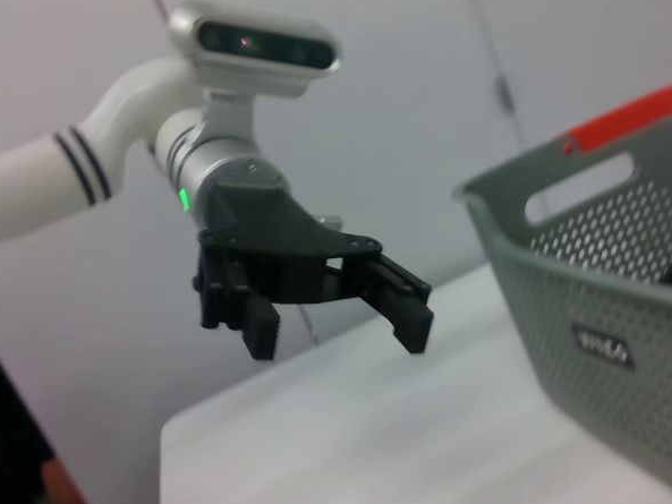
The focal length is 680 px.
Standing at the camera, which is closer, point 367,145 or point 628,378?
point 628,378

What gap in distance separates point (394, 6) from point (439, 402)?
1.636 feet

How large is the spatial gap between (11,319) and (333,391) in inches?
16.92

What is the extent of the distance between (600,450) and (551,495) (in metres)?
0.052

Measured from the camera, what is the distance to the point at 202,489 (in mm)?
660

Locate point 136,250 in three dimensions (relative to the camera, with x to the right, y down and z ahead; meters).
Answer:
(-0.251, -0.001, 0.874)

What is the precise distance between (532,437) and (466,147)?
48.2 centimetres

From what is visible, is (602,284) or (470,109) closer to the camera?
(602,284)

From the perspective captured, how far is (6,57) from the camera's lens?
0.798 metres

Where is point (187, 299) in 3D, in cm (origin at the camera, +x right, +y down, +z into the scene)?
(-19.3, 6.2, 90.0)

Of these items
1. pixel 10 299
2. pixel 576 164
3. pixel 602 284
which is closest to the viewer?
pixel 602 284

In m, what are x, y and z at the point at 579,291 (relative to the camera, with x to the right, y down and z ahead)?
(0.147, 0.024, 0.412)

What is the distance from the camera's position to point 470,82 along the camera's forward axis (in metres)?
0.891

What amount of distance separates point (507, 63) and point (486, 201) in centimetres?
39.3

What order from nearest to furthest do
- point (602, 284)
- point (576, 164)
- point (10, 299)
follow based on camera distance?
point (602, 284) < point (576, 164) < point (10, 299)

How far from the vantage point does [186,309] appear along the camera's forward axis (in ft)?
2.966

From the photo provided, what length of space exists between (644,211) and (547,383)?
184 millimetres

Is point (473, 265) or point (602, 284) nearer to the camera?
point (602, 284)

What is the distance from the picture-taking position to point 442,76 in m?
0.884

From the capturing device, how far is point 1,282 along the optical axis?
2.824 feet

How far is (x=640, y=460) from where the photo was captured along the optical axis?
1.453 feet

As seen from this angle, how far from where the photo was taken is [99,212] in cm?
85.4

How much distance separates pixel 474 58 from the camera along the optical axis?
2.899 ft
